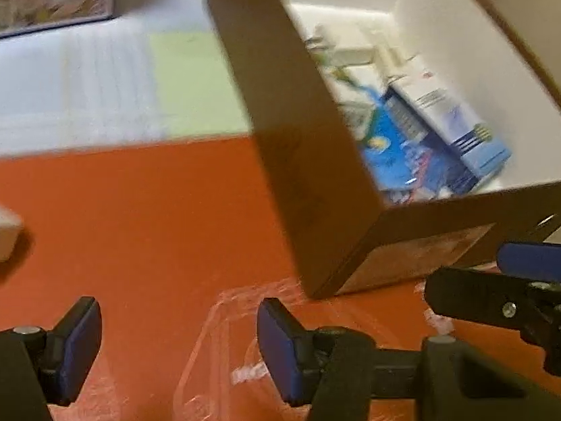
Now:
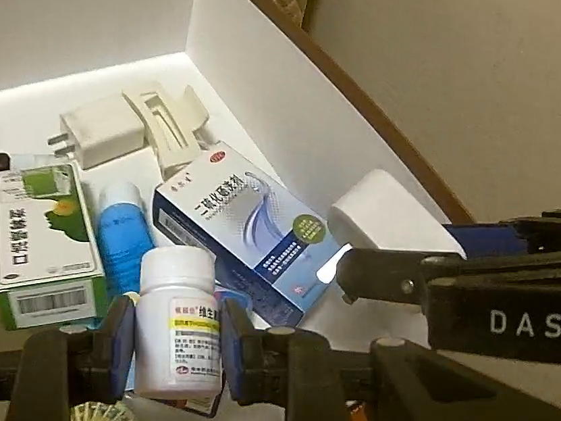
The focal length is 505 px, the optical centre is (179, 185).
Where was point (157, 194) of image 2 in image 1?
[390, 87]
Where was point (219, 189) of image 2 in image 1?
[430, 94]
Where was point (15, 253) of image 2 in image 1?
hidden
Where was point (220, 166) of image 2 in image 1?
[429, 81]
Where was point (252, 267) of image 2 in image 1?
[449, 144]
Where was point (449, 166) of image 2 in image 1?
hidden
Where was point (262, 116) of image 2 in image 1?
[449, 64]
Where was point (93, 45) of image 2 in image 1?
out of view
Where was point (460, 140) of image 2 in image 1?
out of view
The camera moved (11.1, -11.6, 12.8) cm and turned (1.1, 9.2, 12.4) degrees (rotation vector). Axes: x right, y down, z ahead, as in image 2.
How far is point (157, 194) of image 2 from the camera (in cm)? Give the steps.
Match in image 1: (390, 87)
Lens distortion: too large to triangulate
Estimated depth ≈ 31.3 cm
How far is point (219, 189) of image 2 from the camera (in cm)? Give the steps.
Match in image 1: (430, 94)
Lens distortion: too large to triangulate
Estimated depth ≈ 31.6 cm
